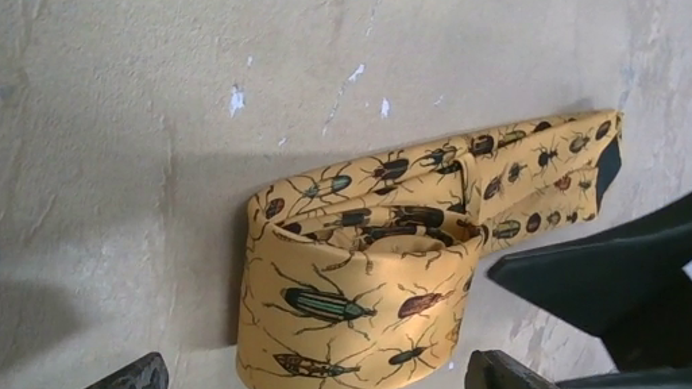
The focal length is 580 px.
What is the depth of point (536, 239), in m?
0.372
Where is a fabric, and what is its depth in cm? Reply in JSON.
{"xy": [375, 227], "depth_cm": 21.3}
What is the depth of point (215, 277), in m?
0.185
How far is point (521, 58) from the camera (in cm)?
29.5
